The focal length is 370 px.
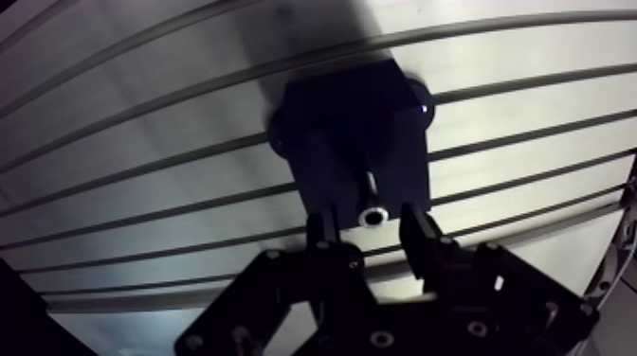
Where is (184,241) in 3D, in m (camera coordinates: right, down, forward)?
(-0.115, 0.058, 0.333)

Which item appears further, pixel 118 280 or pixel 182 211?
pixel 118 280

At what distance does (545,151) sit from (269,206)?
24.8 cm

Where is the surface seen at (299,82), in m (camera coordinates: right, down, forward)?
(-0.004, -0.064, 0.229)

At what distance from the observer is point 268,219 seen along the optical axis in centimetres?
31.4

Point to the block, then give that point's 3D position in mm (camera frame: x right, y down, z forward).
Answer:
(332,123), at (14, -29, 180)

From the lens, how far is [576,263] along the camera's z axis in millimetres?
356

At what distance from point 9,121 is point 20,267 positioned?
0.841 feet

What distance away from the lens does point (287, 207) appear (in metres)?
0.306

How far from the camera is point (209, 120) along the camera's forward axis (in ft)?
0.827

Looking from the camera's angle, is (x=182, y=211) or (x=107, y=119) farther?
(x=182, y=211)

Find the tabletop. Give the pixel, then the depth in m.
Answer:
(531, 123), 0.251 m

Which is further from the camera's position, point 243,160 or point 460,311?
point 243,160

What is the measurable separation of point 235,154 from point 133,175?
0.096 m

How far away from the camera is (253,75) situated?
0.771 feet

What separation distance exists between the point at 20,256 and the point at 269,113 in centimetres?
39.7

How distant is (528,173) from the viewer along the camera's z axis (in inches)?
11.15

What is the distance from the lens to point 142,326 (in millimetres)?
424

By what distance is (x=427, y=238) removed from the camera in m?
0.139
